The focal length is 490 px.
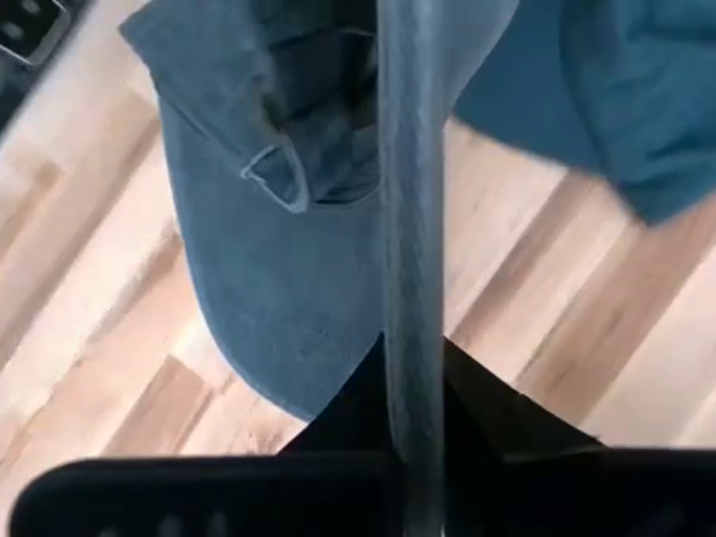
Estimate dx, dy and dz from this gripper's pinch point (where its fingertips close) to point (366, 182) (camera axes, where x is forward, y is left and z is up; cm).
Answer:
(4.4, 1.1, 4.6)

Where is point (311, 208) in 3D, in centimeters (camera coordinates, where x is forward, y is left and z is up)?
(15.7, 1.5, 2.0)

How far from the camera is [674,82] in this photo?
23.2 centimetres

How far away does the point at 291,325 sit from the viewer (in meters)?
0.162

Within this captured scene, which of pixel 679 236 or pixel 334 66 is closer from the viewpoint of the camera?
pixel 334 66

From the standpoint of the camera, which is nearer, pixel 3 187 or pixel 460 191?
pixel 460 191

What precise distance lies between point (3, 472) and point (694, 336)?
433 mm

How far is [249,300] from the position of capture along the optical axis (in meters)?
0.169

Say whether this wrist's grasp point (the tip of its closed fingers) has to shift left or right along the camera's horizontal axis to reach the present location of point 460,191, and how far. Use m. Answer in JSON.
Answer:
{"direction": "right", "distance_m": 0.046}

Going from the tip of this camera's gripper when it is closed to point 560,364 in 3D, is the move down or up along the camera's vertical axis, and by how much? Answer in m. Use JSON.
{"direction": "down", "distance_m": 0.036}

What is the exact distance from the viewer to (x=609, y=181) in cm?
27.0

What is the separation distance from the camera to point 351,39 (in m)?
0.145

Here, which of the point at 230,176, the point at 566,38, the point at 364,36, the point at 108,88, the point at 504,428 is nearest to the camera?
the point at 504,428

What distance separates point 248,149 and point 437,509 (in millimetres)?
118

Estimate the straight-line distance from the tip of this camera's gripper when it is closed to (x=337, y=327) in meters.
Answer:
0.051

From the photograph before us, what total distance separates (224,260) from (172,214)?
0.157 meters

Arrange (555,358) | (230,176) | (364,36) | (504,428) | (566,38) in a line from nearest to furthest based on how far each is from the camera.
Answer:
(504,428)
(364,36)
(230,176)
(566,38)
(555,358)

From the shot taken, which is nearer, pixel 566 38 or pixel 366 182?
pixel 366 182

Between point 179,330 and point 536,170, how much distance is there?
0.777 ft

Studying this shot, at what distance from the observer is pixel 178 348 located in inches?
11.99

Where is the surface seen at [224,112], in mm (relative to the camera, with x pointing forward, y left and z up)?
(155, 43, 50)

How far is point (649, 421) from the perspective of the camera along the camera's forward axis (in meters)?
0.261

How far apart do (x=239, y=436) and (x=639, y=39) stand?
30.4 cm

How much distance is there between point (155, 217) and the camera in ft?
1.021

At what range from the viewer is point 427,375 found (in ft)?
0.235

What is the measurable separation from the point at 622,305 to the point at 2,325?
39.0 centimetres

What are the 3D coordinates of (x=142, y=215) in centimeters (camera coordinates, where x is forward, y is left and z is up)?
(31.2, 13.8, 3.4)
